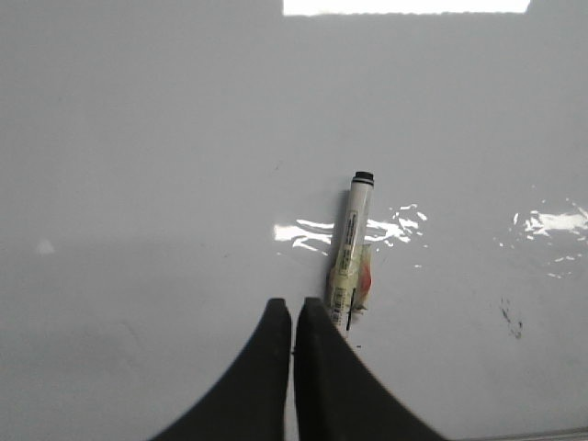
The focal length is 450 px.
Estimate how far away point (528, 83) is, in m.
0.350
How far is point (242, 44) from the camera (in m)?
0.329
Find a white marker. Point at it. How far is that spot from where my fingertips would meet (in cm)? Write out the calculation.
Where the fingertips would meet: pixel (293, 330), depth ≈ 11.6 cm
White marker: pixel (345, 271), depth ≈ 29.6 cm
Ahead = object depth − fingertip depth = 29.6 − 11.6 = 18.0 cm
Right of the fingertips ≈ 3.4 cm
Down from the fingertips ≈ 1.2 cm
Straight-line distance = √(ahead² + right² + down²) = √(18.0² + 3.4² + 1.2²) = 18.4 cm
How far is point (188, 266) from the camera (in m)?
0.310
